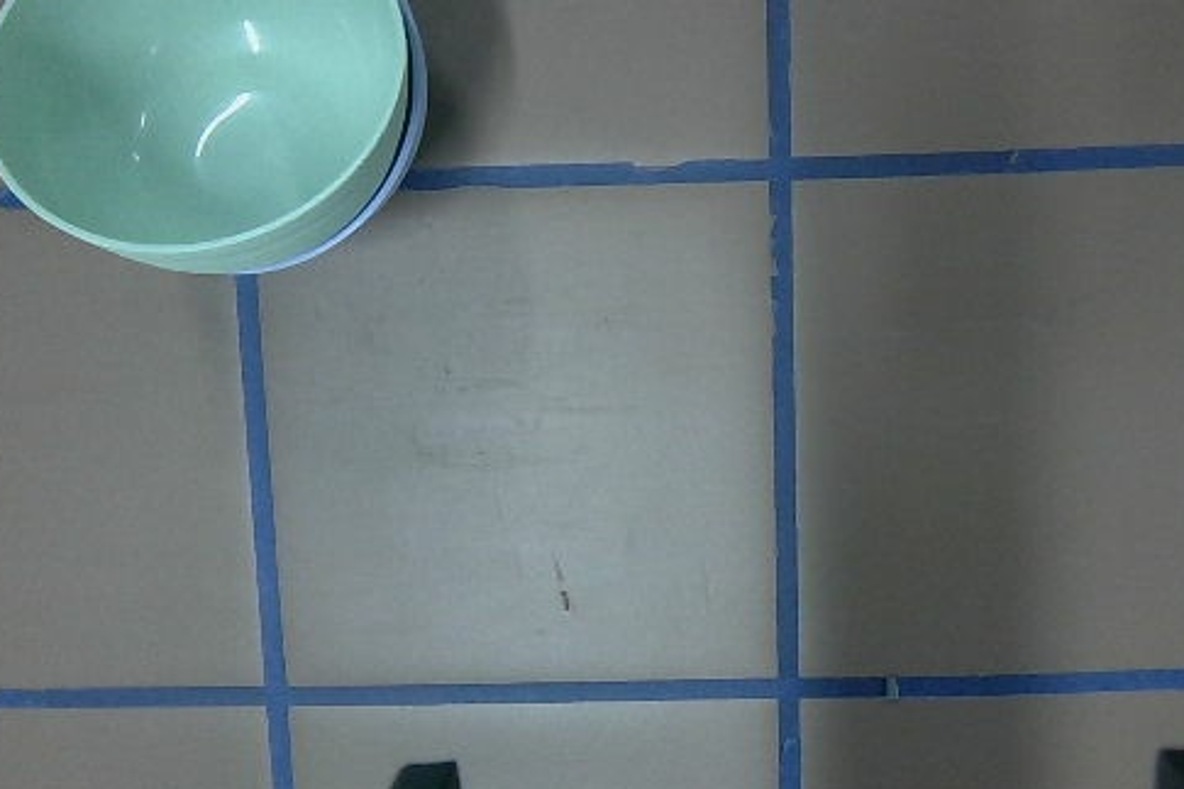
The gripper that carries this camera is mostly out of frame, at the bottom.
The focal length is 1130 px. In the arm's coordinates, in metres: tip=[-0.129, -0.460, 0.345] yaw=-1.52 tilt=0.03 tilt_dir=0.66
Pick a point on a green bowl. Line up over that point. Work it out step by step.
Green bowl: at (194, 72)
Going straight down, the gripper lands at: (761, 436)
Error right in the picture ~ -0.237 m
Error up in the picture ~ 0.163 m
Picture right, in the arm's axes = (cos(yaw), sin(yaw)) = (cos(-1.52), sin(-1.52)) = (0.051, -0.999)
Picture up, in the arm's axes = (-sin(yaw), cos(yaw)) = (0.999, 0.051)
Move = error right * picture right + error up * picture up = -0.237 * (0.051, -0.999) + 0.163 * (0.999, 0.051) = (0.151, 0.245) m
Goal = tip + move = (-0.129, -0.460) + (0.151, 0.245) = (0.022, -0.215) m
Distance to move = sqrt(0.151**2 + 0.245**2) = 0.288 m
Lined up to begin with (within 0.02 m)? 0.288 >= 0.02, so no
